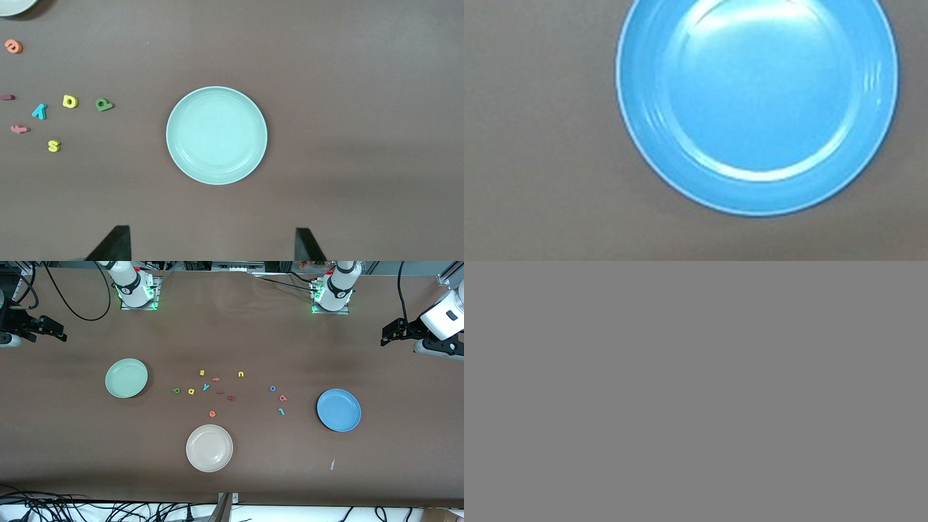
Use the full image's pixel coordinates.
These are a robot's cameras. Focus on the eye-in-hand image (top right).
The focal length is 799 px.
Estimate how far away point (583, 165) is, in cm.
59.1
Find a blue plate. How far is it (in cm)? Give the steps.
Position in the image: (761, 77)
Edges: (616, 75), (898, 75)
Apparent span = 898 - 616 = 282 px
Physical span ≈ 19.9 cm
Depth = focal length * physical span / apparent span = 799 * 19.9 / 282 = 56.4 cm
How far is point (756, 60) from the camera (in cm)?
57.7
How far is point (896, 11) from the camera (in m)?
0.58
